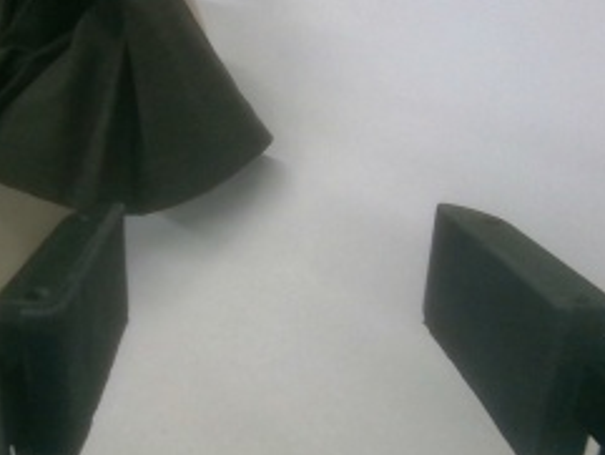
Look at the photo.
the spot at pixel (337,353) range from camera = 26 cm
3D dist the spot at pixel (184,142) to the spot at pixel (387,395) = 15 cm
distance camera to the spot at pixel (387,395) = 24 cm
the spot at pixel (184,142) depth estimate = 27 cm
